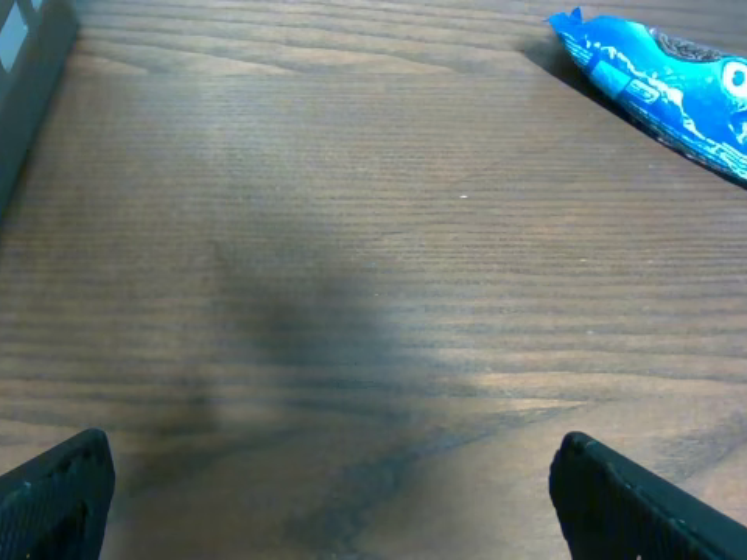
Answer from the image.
Getting the TCP in line with the blue Oreo pack at (718, 106) takes one hundred eighty-four millimetres right and forty-two millimetres up.
Ignoring sideways offset, the blue Oreo pack at (718, 106) is ahead of the fingertips along the gripper's axis by one hundred seventy-eight millimetres.
